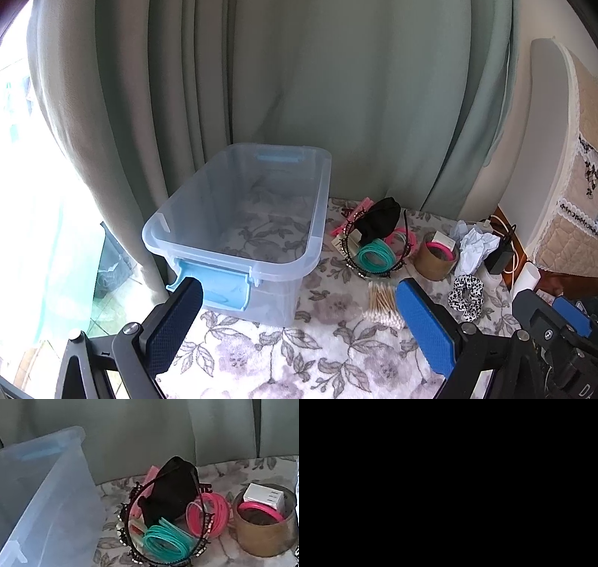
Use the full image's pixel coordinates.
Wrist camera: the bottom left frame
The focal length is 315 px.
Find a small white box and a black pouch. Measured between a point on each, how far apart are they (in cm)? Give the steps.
Small white box: at (263, 495), depth ≈ 37.6 cm
Black pouch: at (172, 488), depth ≈ 42.4 cm
Gap in the image plane ≈ 11.2 cm
Depth gap = 42.4 - 37.6 = 4.8 cm
Straight-line distance = sqrt(gap in the image plane^2 + depth gap^2) = sqrt(11.2^2 + 4.8^2) = 12.2 cm
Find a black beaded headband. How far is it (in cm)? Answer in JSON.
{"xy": [159, 566], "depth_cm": 41.5}
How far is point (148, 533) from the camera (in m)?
0.405
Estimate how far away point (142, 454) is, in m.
0.568
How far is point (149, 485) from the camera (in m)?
0.438
